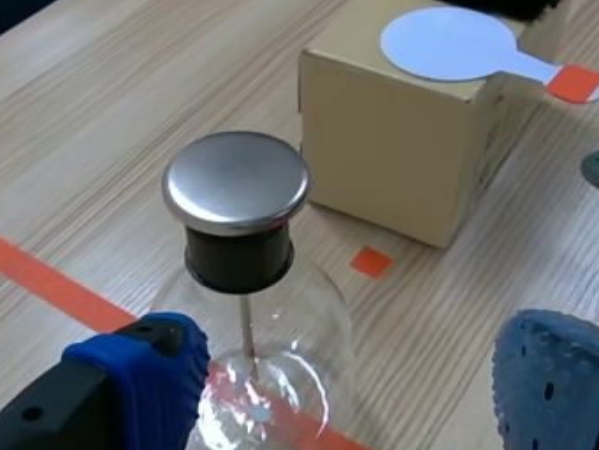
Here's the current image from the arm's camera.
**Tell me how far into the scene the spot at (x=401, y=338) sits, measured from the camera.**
37.2 centimetres

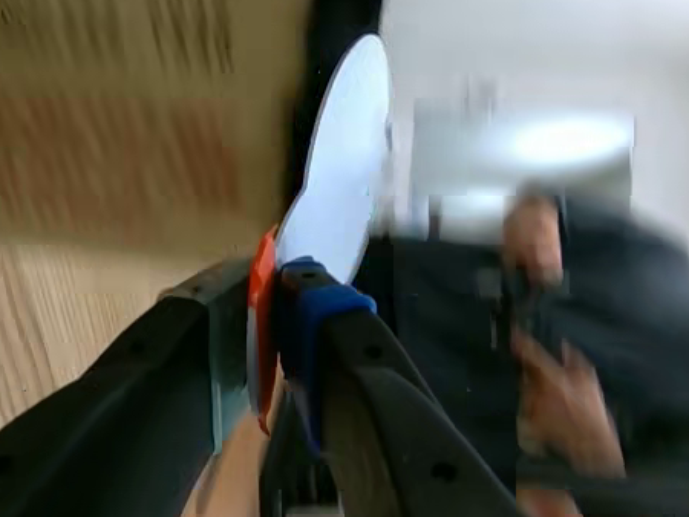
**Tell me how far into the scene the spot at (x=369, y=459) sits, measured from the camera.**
6.9 centimetres

